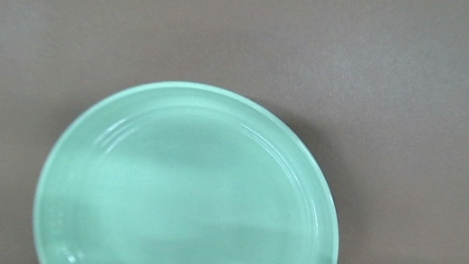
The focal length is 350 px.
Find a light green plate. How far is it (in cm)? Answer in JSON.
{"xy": [176, 184], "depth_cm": 23.9}
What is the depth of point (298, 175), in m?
0.225
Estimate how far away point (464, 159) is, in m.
0.222
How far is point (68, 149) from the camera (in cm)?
22.1
